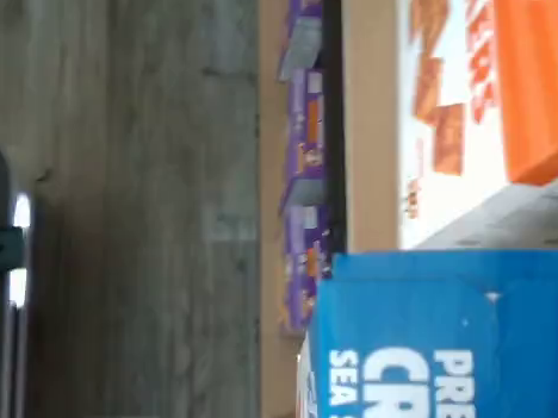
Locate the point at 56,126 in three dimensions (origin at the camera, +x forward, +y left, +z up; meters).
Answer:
(1.081, 0.324, 0.120)

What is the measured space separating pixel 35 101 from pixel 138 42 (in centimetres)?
17.7

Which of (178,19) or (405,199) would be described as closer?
(405,199)

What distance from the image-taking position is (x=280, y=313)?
0.94 m

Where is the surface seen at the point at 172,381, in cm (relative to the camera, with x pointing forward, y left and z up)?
(100.9, 14.8, -24.0)

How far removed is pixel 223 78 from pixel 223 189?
17.9cm

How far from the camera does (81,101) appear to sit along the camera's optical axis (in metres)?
1.09

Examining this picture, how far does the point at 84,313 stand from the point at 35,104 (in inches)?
12.53

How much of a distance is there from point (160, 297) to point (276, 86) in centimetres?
34.8

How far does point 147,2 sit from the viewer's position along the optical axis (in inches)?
45.00

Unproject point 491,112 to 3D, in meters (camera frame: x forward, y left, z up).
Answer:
(0.228, -0.068, 0.031)

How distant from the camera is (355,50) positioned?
365mm

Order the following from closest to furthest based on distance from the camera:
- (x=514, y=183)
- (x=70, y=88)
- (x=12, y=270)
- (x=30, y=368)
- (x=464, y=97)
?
(x=514, y=183) < (x=464, y=97) < (x=12, y=270) < (x=30, y=368) < (x=70, y=88)

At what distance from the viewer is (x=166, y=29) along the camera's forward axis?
1.14 meters

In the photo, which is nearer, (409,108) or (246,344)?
(409,108)

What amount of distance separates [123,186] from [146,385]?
287 millimetres

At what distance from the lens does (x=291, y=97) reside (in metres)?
0.87

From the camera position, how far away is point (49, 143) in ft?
3.52

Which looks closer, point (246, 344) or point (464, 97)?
point (464, 97)

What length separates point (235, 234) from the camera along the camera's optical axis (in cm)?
106.6

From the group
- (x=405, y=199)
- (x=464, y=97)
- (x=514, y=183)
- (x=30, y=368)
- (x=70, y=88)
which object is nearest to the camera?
(x=514, y=183)

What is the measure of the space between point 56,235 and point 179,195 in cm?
17.9

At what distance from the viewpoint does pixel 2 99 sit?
108.5 centimetres
